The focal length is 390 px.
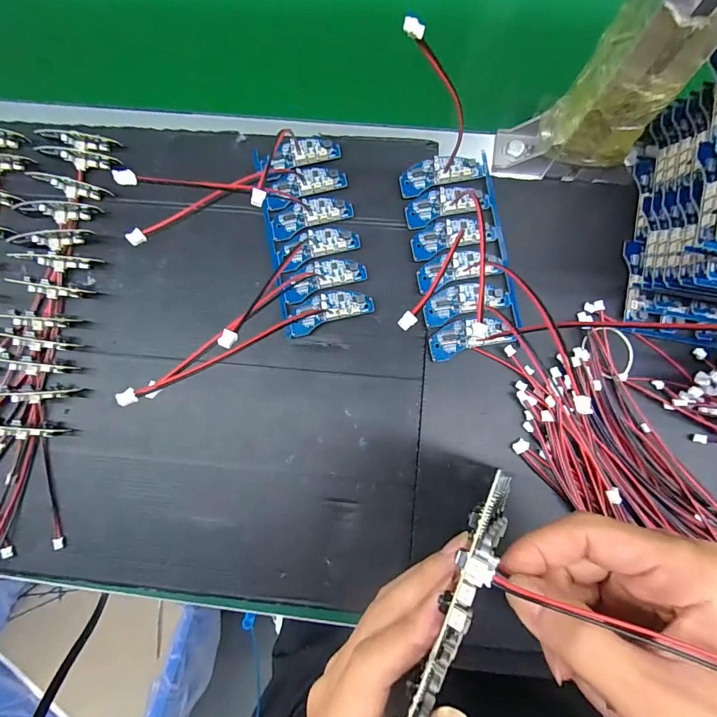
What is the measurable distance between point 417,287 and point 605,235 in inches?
6.70

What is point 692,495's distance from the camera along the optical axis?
0.899 ft

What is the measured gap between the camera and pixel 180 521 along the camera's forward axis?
0.288 metres

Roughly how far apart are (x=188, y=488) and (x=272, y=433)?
0.073 meters

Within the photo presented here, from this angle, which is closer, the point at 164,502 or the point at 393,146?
the point at 164,502

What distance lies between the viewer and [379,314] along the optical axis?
0.302 metres

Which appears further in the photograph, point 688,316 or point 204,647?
point 204,647

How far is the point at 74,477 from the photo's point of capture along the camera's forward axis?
0.297 metres

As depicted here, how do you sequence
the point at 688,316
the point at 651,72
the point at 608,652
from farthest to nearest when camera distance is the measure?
the point at 688,316, the point at 651,72, the point at 608,652

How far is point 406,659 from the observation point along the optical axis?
0.146 metres

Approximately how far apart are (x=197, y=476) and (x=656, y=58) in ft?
1.247

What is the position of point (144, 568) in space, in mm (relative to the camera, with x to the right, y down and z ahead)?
(-155, 152, 286)

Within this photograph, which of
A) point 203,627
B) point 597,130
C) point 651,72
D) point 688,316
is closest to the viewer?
point 651,72

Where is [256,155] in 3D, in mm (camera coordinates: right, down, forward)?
(-83, -165, 321)

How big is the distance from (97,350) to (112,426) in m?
0.064

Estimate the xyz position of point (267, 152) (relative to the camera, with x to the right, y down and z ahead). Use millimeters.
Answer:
(-75, -170, 325)

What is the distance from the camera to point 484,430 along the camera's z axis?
0.292 metres

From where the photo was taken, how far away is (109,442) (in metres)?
0.300

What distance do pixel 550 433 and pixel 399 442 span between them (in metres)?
0.108

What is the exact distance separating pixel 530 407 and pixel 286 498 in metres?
0.190

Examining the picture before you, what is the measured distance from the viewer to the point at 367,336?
0.991 ft

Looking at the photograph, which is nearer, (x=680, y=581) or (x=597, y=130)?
(x=680, y=581)

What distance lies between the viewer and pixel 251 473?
29.4 cm
